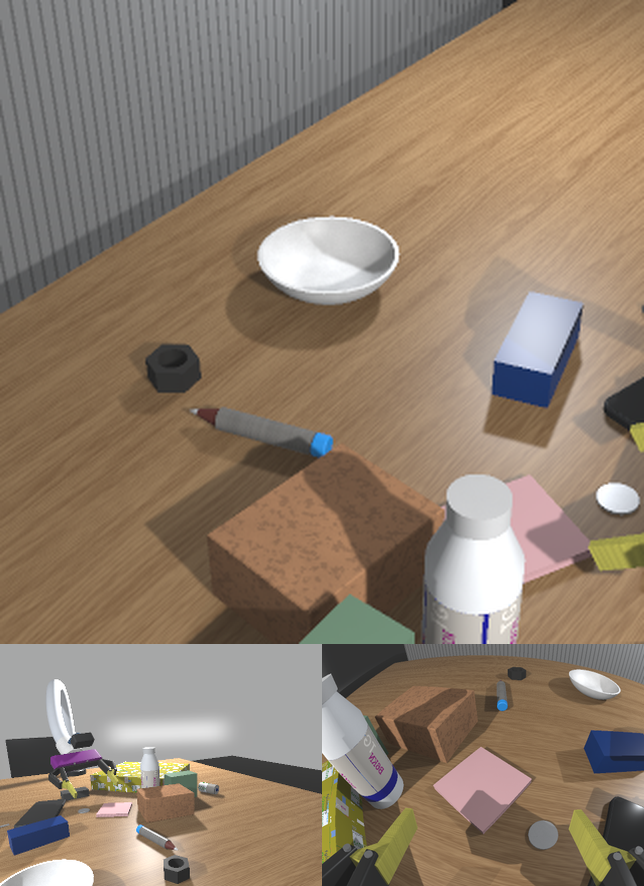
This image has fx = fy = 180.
Of the marker at (501,696) and the coin at (543,834), the shallower in depth is the coin.
The camera sees the block at (618,752) at a depth of 0.146 metres.
From the phone at (626,835) to the coin at (543,834) it is 0.079 metres.
